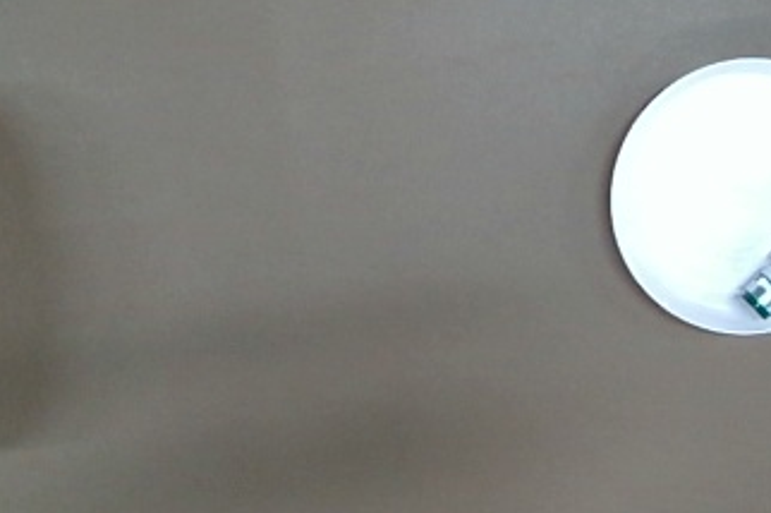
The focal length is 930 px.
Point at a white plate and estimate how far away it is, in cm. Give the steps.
Location: (719, 164)
Edge pixels: (748, 58), (748, 334)
Span in the image = 334 - 58 = 276 px
Physical span ~ 18.5 cm
Depth = focal length * physical span / span in the image = 930 * 18.5 / 276 = 62.3 cm
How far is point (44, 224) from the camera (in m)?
0.64
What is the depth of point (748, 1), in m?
0.62
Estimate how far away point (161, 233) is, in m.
0.64
